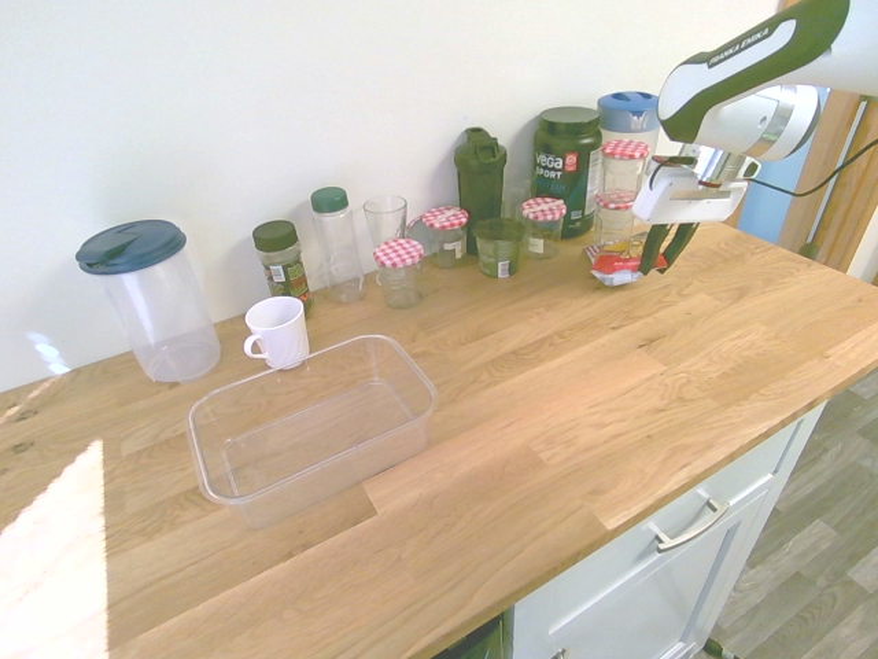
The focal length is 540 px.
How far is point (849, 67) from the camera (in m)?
0.454
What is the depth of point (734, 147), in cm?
64.6
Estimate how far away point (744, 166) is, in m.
0.754
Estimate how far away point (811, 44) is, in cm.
46.1
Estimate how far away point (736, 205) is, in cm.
83.7
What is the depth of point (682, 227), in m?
0.847
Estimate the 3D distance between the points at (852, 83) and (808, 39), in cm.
5.4
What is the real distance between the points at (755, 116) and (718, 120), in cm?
4.1
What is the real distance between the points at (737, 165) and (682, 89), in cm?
18.6
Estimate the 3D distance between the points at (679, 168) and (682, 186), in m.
0.025
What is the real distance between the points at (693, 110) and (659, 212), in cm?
18.2
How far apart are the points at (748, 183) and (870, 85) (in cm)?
35.9
